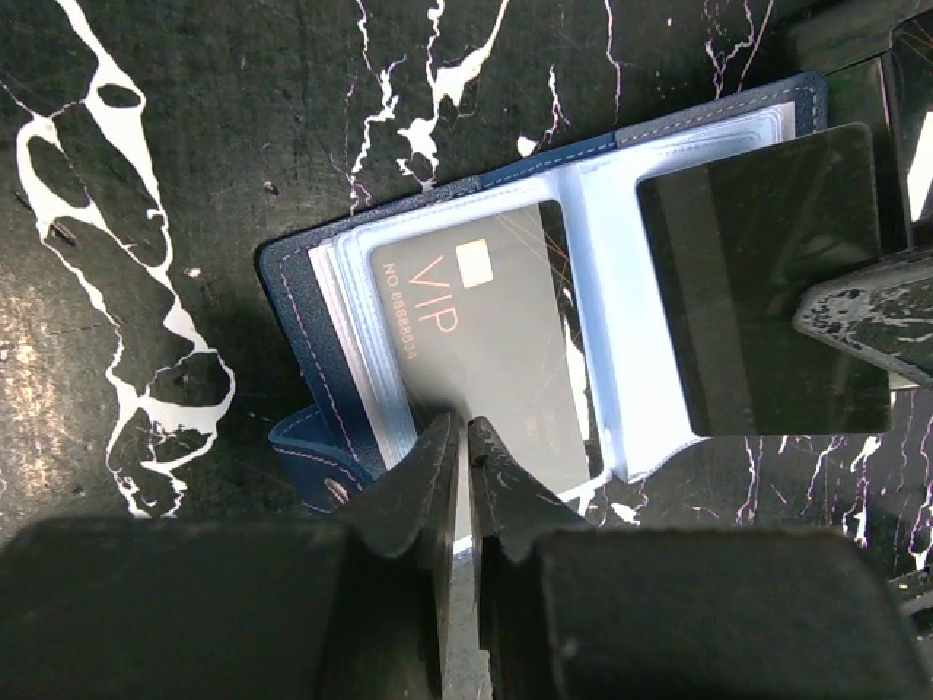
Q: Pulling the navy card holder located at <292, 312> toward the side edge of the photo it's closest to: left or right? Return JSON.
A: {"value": "left"}
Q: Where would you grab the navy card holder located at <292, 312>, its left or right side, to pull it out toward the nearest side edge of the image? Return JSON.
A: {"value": "left"}
